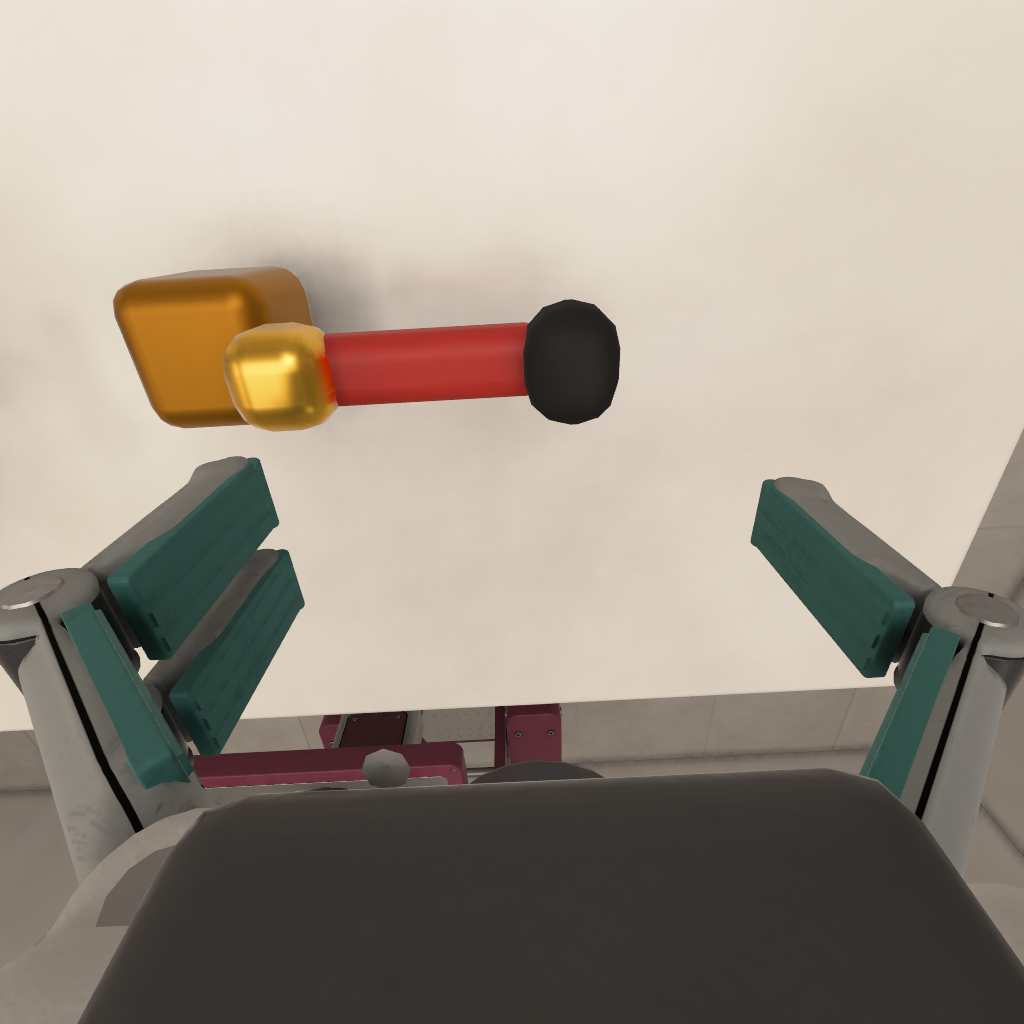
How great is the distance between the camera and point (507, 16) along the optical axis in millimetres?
191

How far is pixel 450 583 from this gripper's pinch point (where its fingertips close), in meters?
0.195

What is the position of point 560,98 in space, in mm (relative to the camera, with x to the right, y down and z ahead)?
(19, -163, 203)

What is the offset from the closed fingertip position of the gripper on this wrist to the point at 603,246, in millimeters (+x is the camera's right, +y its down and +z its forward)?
(39, -120, 96)

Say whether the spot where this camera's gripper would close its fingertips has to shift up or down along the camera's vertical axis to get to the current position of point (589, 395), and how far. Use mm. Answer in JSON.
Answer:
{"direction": "up", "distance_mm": 33}

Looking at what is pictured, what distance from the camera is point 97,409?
261 mm

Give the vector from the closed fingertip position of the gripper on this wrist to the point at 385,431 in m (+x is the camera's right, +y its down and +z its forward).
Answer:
(-0.068, -0.045, 0.137)

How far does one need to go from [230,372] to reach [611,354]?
9.8 cm

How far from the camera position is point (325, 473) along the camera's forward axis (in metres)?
0.281

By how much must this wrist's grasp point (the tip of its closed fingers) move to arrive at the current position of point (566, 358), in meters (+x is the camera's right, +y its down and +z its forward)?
(0.012, -0.041, -0.004)

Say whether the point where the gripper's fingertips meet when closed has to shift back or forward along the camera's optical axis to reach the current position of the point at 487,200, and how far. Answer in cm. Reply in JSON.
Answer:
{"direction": "forward", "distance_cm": 8.7}

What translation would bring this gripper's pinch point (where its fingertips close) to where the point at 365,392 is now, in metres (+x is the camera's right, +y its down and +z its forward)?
(-0.043, -0.036, 0.013)

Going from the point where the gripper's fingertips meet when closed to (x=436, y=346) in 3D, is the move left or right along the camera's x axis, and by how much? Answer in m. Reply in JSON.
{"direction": "left", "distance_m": 0.022}

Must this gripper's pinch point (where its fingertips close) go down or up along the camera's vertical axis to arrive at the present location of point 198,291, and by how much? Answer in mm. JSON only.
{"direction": "up", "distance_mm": 72}

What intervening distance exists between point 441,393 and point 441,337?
0.049ft

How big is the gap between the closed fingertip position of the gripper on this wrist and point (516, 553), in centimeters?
17.7

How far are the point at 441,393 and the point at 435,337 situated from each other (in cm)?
1.5

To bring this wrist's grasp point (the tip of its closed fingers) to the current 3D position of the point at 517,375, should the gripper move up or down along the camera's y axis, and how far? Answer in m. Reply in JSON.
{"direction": "up", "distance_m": 0.041}

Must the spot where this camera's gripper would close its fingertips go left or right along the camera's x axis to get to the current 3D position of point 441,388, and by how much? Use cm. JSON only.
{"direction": "left", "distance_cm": 2.2}

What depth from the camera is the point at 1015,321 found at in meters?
0.248
